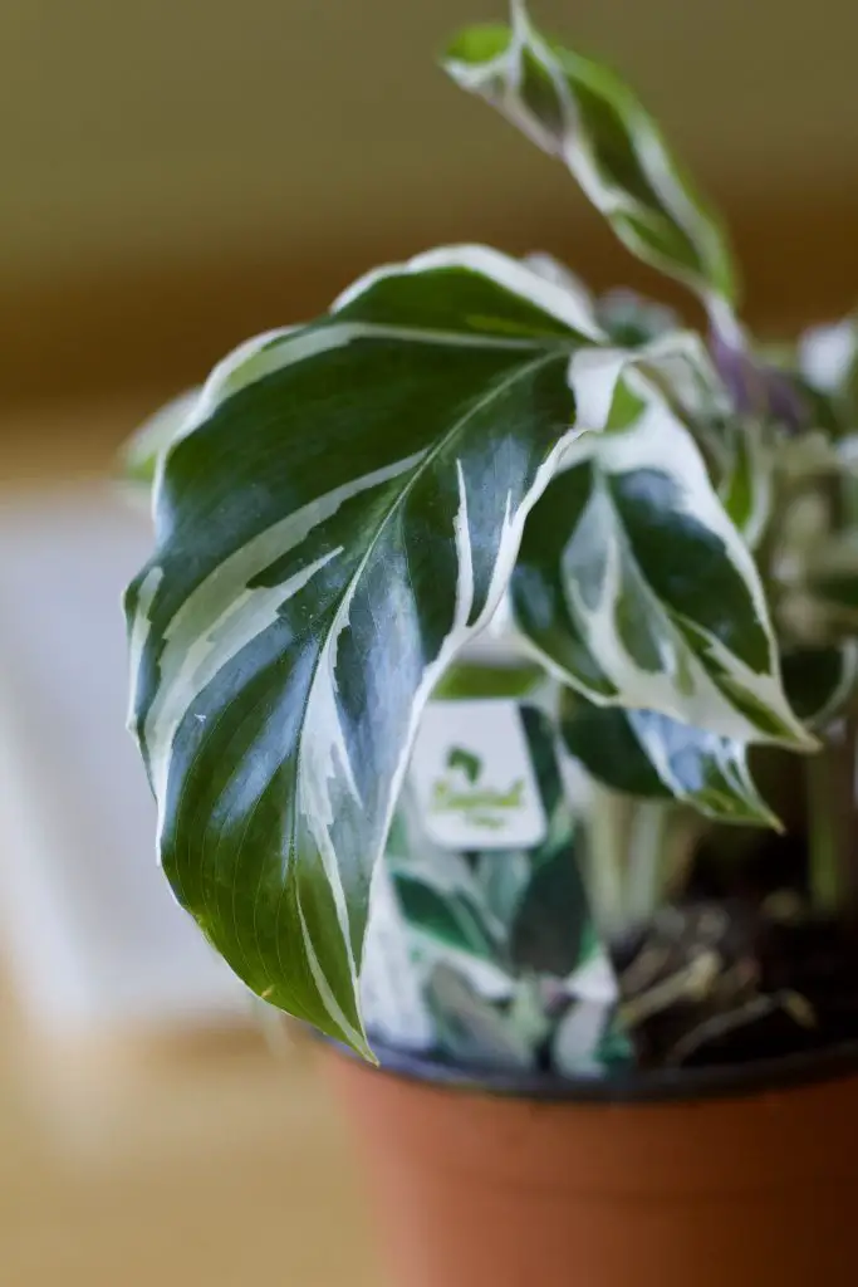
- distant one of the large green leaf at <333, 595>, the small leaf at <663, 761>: The small leaf.
